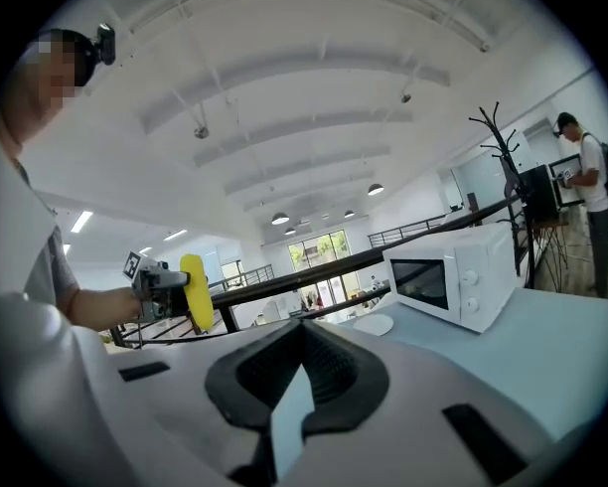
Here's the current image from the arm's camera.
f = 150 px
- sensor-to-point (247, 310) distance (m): 3.8
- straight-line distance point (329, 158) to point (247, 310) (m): 5.0
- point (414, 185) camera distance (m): 4.1
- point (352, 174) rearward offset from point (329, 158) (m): 1.2
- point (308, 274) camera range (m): 0.7
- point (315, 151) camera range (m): 3.8
